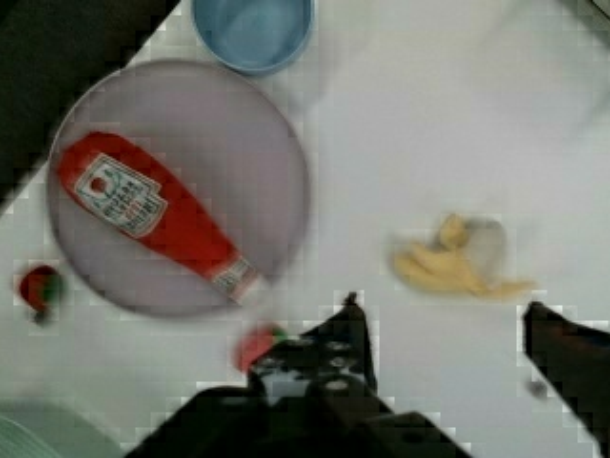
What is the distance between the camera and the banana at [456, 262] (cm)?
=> 58.3 cm.
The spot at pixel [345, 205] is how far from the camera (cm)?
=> 59.3 cm.
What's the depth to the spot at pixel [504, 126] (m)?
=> 0.587 m.
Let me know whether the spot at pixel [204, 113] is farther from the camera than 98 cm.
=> No.
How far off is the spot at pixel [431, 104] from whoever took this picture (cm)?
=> 58.9 cm.
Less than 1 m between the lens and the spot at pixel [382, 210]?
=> Yes.
